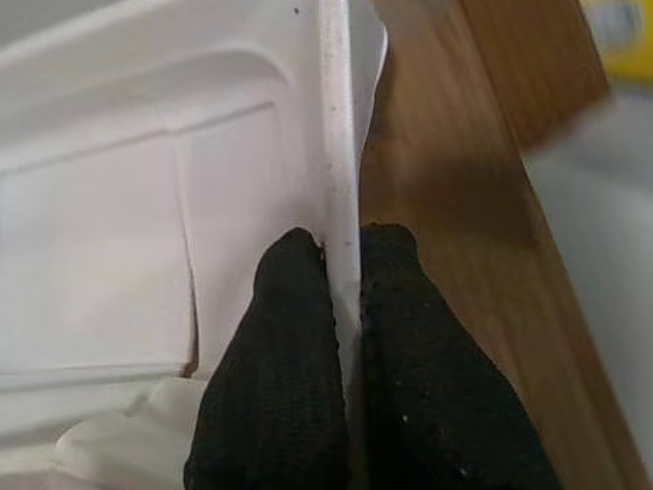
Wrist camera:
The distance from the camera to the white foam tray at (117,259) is 149 mm.
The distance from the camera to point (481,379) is 65 mm.
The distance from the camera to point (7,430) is 145 mm.
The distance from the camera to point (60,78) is 138 mm.
